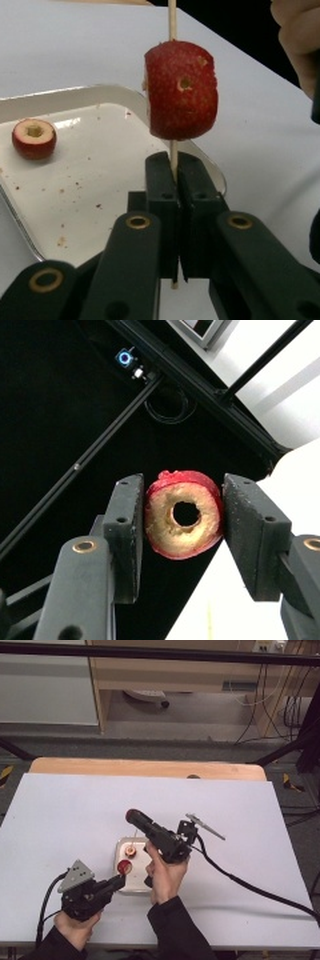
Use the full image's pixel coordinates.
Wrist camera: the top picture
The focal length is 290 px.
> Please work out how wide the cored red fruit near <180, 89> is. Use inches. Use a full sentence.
Edge to edge, the cored red fruit near <180, 89> spans 0.8 in.
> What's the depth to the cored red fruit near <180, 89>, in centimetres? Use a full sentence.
The estimated depth of the cored red fruit near <180, 89> from the camera is 8.2 cm.
